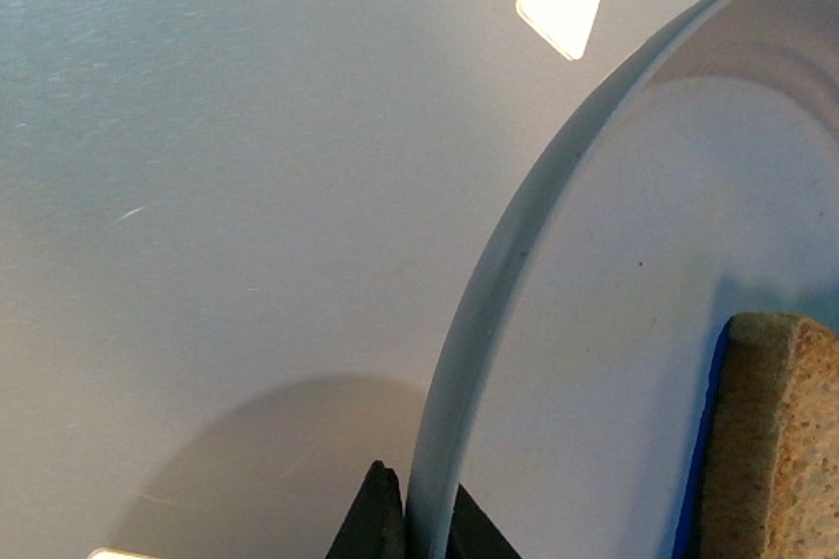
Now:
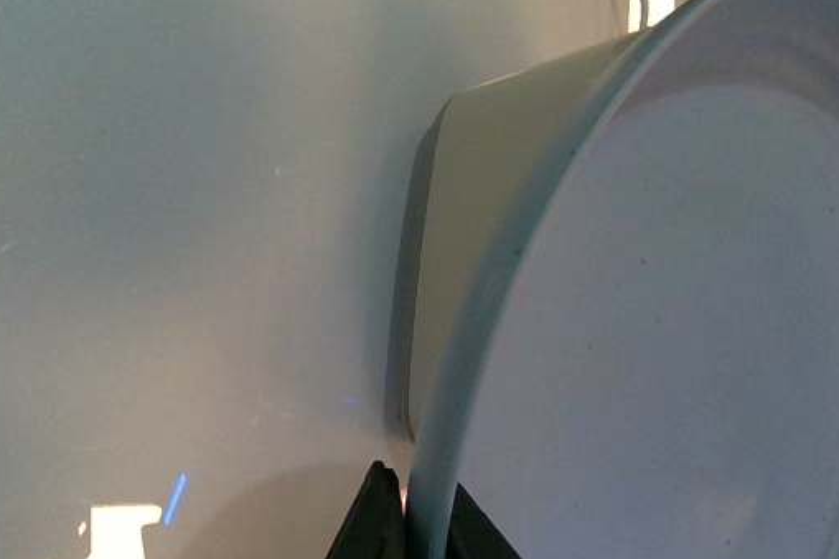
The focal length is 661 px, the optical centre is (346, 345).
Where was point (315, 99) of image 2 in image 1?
hidden
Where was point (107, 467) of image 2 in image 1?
out of view
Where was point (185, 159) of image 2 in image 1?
hidden
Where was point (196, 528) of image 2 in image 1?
out of view
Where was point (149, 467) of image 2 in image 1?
out of view
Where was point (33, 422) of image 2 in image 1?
out of view
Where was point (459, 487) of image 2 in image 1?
on the gripper
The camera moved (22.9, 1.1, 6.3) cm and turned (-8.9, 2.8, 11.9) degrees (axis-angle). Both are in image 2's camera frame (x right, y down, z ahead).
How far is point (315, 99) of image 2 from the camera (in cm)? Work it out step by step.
In image 1: hidden, so can't triangulate
Depth ≈ 38.5 cm
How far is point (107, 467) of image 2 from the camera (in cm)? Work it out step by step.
In image 1: out of view, so can't triangulate
Depth ≈ 32.3 cm
